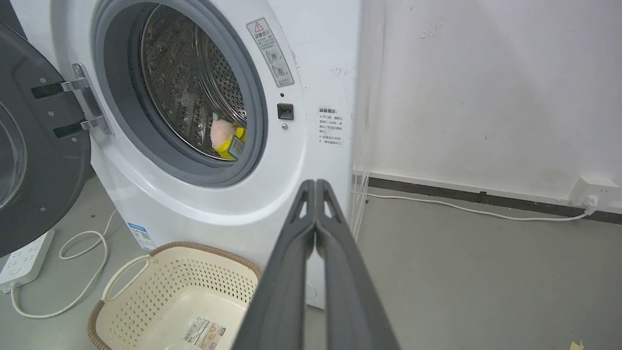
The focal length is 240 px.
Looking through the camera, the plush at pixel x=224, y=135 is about 527 millimetres away.
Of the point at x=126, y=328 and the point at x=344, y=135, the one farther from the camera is the point at x=126, y=328.
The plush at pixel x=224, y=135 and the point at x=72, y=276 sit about 664 millimetres from each other.
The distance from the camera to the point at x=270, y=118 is 341 millimetres.
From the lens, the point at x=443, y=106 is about 713 millimetres away.
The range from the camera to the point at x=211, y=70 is 515 millimetres.
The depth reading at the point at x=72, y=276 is 675 millimetres.
